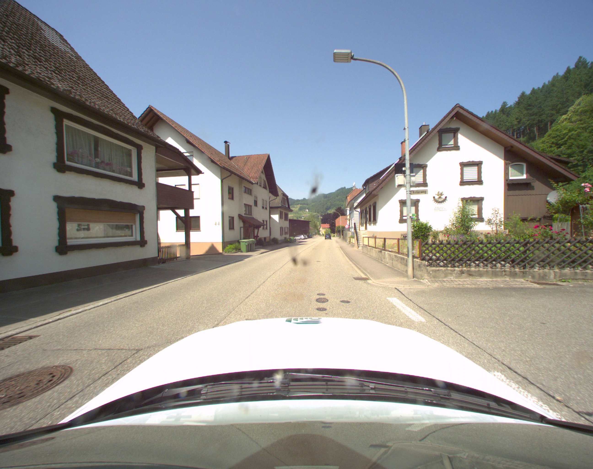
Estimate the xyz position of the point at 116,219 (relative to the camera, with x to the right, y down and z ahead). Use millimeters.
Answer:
(-7400, -547, 8896)

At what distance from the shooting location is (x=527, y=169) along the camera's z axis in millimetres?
14898

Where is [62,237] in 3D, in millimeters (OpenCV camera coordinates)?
(-7545, 123, 7020)

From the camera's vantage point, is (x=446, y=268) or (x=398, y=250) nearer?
(x=446, y=268)

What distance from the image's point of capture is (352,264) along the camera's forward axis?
11729 mm

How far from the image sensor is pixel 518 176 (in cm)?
1505

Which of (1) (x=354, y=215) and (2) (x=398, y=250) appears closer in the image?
(2) (x=398, y=250)

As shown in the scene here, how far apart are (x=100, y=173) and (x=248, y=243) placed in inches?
475

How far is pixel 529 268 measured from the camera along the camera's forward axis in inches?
242

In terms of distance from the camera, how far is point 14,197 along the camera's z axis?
5.94m

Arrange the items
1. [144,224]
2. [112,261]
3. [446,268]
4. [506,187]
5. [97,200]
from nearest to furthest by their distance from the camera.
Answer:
[446,268] < [97,200] < [112,261] < [144,224] < [506,187]

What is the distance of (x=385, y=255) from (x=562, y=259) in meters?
5.60

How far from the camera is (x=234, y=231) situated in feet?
71.3

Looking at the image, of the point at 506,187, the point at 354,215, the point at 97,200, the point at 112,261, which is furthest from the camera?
the point at 354,215

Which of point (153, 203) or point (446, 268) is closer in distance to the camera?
point (446, 268)

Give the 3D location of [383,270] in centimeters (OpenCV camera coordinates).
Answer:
(331, 148, 893)

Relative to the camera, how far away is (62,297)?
553 cm

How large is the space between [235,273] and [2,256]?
617 centimetres

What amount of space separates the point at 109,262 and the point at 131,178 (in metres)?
3.60

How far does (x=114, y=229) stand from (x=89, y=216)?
136 centimetres

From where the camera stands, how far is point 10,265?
588 cm

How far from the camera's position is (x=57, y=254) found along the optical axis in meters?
6.87

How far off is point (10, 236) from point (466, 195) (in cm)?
2166
